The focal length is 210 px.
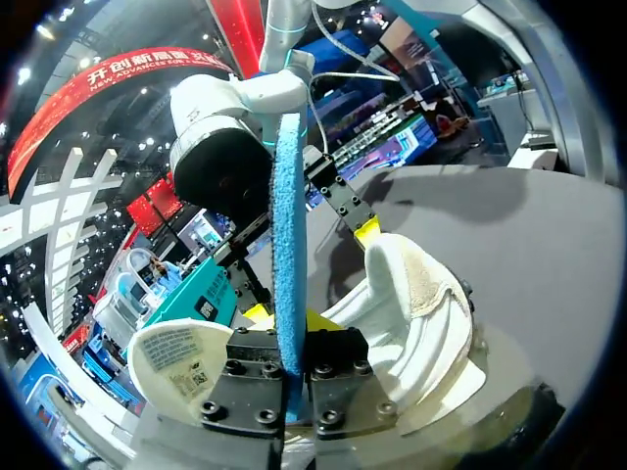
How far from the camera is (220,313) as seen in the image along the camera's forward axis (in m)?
0.434

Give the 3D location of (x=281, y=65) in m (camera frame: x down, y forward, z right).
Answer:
(-0.453, 0.415, -0.066)

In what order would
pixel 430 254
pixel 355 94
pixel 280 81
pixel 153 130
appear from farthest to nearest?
pixel 153 130 > pixel 355 94 > pixel 280 81 > pixel 430 254

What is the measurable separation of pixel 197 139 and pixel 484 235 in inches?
10.98

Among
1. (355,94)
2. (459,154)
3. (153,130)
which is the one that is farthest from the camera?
(153,130)

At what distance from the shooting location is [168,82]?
2.844m

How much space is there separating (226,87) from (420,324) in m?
0.316

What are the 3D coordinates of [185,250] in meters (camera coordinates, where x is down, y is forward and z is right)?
(0.445, 5.115, -3.385)

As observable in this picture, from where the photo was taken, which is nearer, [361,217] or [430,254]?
[361,217]

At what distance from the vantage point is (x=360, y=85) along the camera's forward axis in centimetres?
217.4

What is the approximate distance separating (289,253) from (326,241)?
0.425 metres

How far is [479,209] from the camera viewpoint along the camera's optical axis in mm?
200

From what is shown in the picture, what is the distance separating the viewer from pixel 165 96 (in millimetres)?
3149

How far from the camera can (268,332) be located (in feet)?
0.279

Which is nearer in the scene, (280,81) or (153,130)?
(280,81)

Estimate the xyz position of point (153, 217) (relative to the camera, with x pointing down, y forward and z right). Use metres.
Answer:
(-0.471, 4.759, -4.384)

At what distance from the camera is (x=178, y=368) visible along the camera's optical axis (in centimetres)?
8.7

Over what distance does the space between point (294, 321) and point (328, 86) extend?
2.815 meters

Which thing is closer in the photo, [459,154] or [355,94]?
[459,154]

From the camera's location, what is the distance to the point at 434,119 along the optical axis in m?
2.554

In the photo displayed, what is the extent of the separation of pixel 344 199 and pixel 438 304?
0.099 metres

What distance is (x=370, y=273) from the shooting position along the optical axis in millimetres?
105

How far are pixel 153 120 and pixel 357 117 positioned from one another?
4.821m
